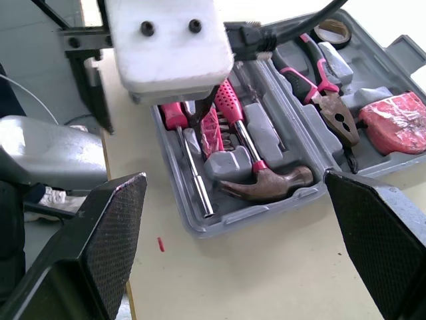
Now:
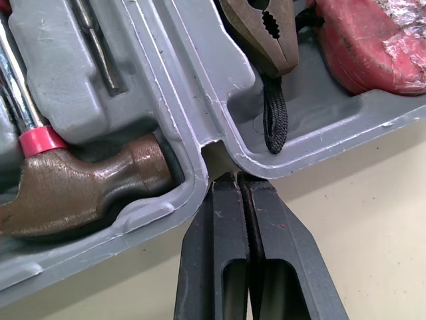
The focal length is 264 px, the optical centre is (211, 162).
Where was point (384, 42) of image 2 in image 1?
[395, 133]
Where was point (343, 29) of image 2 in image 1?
[377, 128]
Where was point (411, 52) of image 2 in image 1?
[408, 136]
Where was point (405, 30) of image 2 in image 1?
[404, 129]
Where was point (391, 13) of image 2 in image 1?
[396, 123]
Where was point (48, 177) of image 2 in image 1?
[268, 177]
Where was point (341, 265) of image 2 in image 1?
hidden
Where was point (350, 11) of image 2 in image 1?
[378, 122]
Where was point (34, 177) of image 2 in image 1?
[262, 176]
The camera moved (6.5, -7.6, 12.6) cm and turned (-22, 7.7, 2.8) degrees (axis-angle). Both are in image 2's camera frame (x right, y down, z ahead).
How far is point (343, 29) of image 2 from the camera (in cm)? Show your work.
Match in image 1: (377, 128)
Lens distortion: small
Corrected for the turn = (377, 128) rotated by (22, -7.7, -2.8) degrees = (345, 13)
Parallax in y = 13 - 29 = -16 px
Pixels from centre = 13 - 162 = -149 px
Depth = (focal length × move down - pixels from centre × move ahead) / parallax = (264 × (-7.6) - (-149) × 12.6) / (-16) = (-2006.4 - (-1877.4)) / (-16) = -129 / (-16) = 8.1 cm
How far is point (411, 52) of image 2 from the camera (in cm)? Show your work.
Match in image 1: (408, 136)
Lens distortion: small
Corrected for the turn = (408, 136) rotated by (22, -7.7, -2.8) degrees = (373, 22)
Parallax in x = 373 - 411 = -38 px
Pixels from centre = 373 - 211 = 162 px
Depth = (focal length × move right - pixels from centre × move ahead) / parallax = (264 × 6.5 - 162 × 12.6) / (-38) = (1716 - 2041.2) / (-38) = -325.2 / (-38) = 8.6 cm
